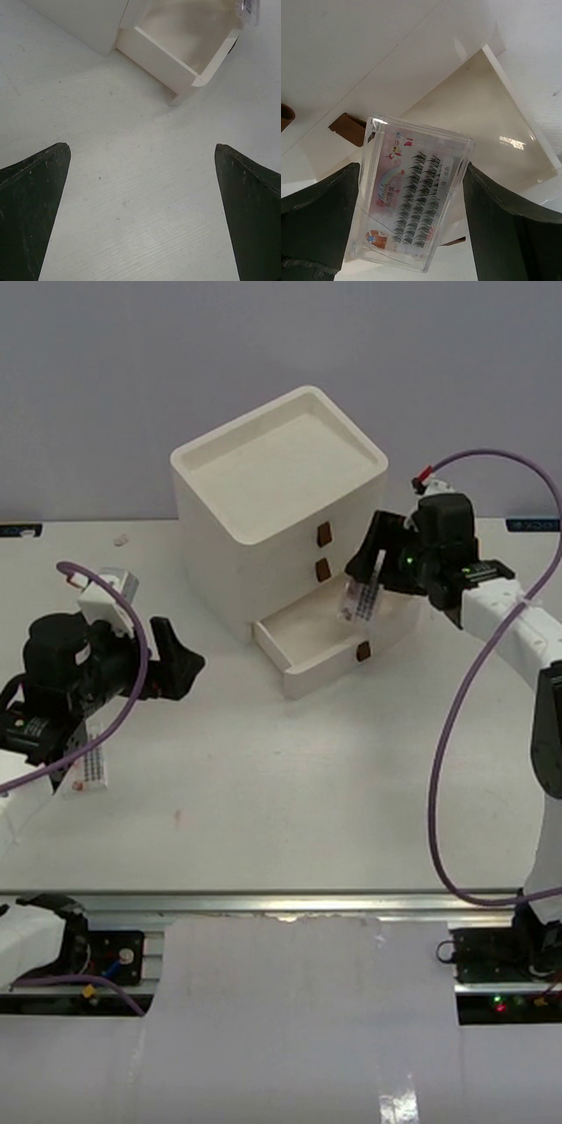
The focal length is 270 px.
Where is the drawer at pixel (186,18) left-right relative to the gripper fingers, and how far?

Right 6.5 cm

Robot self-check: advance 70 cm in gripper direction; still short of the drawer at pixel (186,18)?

No

